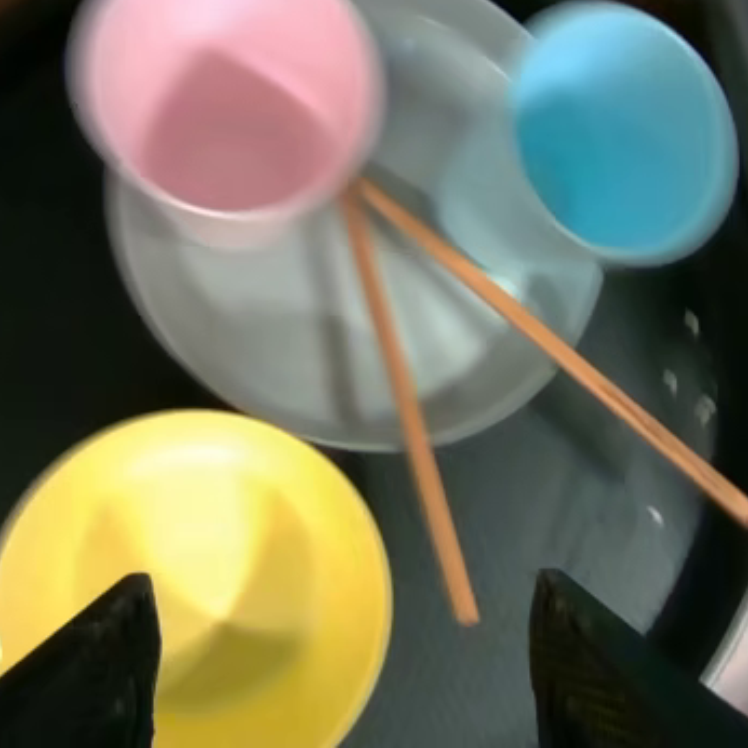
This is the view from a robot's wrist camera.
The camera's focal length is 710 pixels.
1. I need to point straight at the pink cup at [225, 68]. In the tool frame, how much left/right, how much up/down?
In the gripper's frame, pointing the fingers straight at the pink cup at [225, 68] calls for a shift of 40 millimeters left and 57 millimeters up.
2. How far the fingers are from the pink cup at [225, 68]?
Measured at the fingertips, my distance to the pink cup at [225, 68] is 189 millimeters.
